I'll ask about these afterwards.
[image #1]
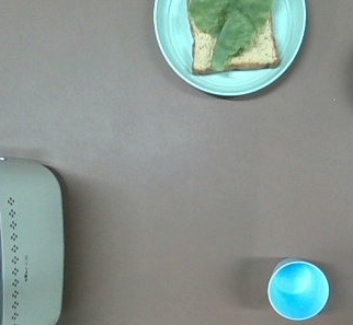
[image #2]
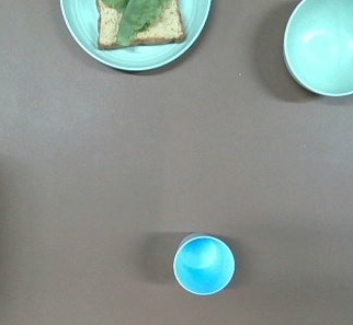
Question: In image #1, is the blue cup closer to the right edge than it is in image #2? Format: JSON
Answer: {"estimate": "yes"}

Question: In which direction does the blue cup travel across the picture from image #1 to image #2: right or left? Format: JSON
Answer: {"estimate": "left"}

